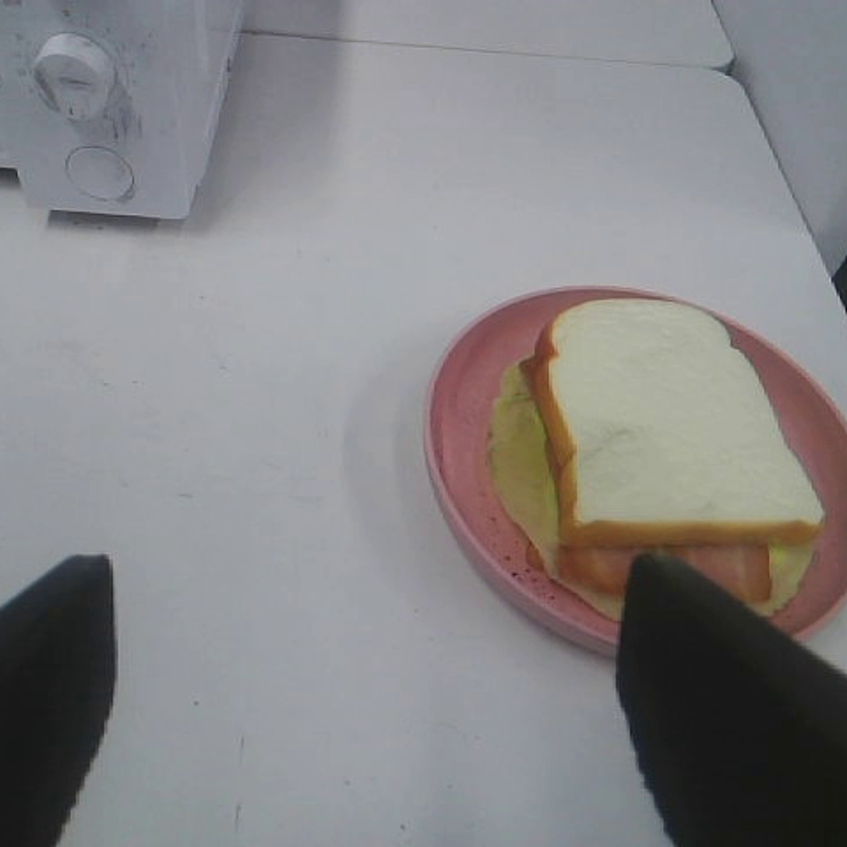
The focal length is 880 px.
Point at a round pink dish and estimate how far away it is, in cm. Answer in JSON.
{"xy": [450, 452], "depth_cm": 42.7}
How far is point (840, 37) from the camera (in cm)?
55.9
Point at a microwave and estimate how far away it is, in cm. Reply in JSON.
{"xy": [90, 89], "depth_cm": 43.3}
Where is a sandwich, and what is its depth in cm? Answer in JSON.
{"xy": [671, 442], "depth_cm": 39.1}
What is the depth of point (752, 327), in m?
0.519
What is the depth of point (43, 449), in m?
0.429
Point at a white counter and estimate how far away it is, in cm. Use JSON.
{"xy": [249, 373], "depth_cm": 46.8}
